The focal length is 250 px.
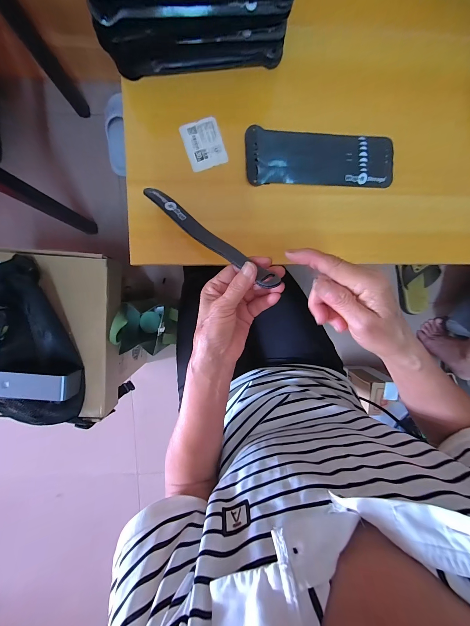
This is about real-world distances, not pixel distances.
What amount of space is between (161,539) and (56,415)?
339mm

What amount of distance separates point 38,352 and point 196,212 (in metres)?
0.406

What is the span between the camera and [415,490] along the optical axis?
209mm

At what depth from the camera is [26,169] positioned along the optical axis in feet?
2.640

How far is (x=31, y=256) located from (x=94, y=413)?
312 mm

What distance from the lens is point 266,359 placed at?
48.4 centimetres

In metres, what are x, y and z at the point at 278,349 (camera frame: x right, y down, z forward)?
(0.086, 0.073, 0.484)

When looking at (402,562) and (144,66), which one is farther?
(144,66)

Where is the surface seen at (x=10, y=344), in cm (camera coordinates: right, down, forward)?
(-42.3, 6.2, 46.7)

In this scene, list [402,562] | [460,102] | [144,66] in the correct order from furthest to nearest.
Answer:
1. [460,102]
2. [144,66]
3. [402,562]

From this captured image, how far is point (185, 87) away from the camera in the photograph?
35.2 cm

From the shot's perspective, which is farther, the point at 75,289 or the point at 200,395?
the point at 75,289

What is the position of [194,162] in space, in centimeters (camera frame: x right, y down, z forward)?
(-5.3, -19.7, 33.4)

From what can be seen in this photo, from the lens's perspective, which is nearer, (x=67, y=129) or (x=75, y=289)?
(x=75, y=289)

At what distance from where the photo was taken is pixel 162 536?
22.8 cm

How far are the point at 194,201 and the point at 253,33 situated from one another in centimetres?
18.7

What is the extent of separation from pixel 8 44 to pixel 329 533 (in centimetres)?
114.9

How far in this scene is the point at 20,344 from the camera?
18.47 inches

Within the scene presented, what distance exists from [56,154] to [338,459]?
1.096m

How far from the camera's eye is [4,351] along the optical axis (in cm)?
46.2

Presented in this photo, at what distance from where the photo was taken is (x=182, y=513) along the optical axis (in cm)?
25.0

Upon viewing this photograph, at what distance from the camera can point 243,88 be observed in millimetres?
360

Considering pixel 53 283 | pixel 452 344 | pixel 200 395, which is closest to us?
pixel 200 395
